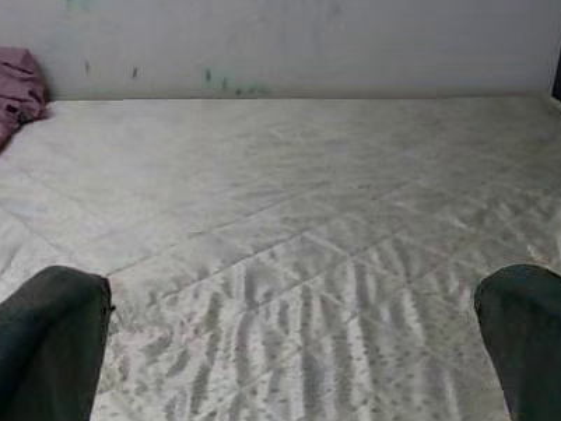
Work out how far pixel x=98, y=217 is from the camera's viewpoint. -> 88.6 cm.
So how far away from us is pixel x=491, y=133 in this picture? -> 115.6 cm.
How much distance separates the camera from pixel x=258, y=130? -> 119.7 cm.
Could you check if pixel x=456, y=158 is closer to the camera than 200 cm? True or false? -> True.
